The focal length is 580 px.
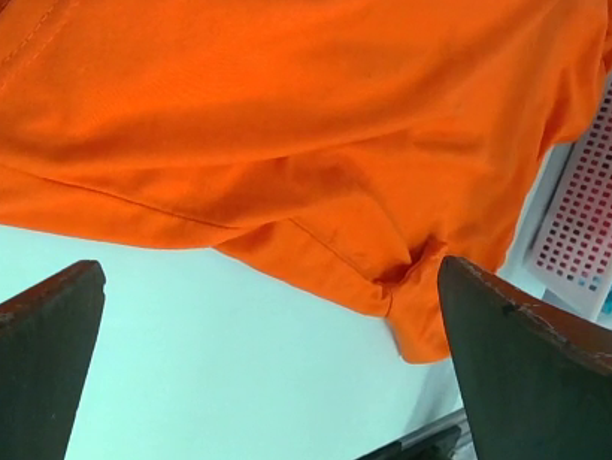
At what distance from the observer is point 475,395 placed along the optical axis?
12.8cm

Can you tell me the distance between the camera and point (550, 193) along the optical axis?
0.726 meters

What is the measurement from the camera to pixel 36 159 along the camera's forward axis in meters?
0.205

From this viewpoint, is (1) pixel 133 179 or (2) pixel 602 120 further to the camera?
(2) pixel 602 120

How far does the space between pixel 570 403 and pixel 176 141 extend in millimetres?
198

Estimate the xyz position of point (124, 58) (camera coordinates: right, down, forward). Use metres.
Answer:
(-0.068, -0.064, 0.213)

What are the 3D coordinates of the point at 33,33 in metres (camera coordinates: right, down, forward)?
(-0.090, -0.065, 0.183)

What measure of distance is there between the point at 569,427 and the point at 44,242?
0.688 ft

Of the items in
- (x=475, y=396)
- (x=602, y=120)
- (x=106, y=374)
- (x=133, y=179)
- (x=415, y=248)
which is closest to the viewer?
(x=475, y=396)

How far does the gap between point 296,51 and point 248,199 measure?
0.259ft

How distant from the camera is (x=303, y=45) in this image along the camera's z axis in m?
0.292

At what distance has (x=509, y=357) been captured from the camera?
0.109 meters

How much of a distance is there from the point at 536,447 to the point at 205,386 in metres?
0.286

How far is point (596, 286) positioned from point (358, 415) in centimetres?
32.8

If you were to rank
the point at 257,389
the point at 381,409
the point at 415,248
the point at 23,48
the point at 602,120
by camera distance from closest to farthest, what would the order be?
1. the point at 23,48
2. the point at 257,389
3. the point at 415,248
4. the point at 381,409
5. the point at 602,120

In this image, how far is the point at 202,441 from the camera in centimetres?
38.2

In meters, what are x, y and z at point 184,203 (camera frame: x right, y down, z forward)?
(-0.058, -0.013, 0.273)

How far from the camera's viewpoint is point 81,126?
21.5 centimetres

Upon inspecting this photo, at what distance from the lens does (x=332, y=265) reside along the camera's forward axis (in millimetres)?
399

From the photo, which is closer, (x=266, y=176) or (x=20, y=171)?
(x=20, y=171)

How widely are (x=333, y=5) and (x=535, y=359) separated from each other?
0.211m

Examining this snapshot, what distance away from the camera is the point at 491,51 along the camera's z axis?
44.6 cm

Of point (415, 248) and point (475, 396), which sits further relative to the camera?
point (415, 248)
